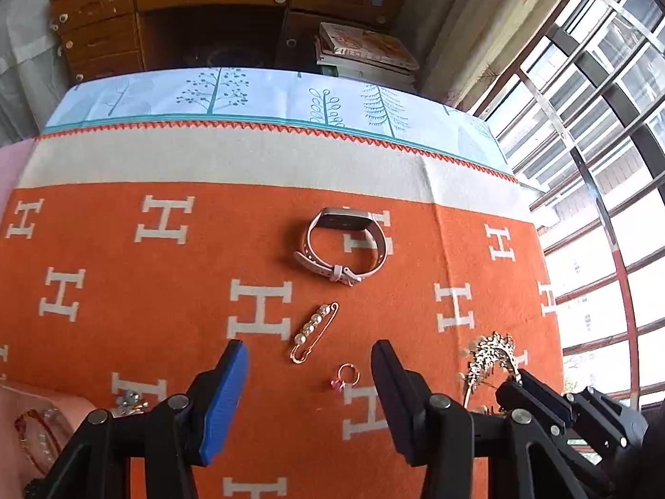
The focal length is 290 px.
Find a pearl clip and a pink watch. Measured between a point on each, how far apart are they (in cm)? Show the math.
Pearl clip: at (327, 311), depth ≈ 21.5 cm
Pink watch: at (350, 220), depth ≈ 23.1 cm
Offset in the image plane ≈ 7.4 cm
Depth offset = 23.1 - 21.5 = 1.6 cm
Total distance = sqrt(offset in the image plane^2 + depth offset^2) = sqrt(7.4^2 + 1.6^2) = 7.6 cm
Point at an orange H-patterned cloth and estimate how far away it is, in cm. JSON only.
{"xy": [147, 245], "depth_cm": 20.5}
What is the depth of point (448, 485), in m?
0.044
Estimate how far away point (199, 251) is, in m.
0.214
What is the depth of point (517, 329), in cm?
25.2
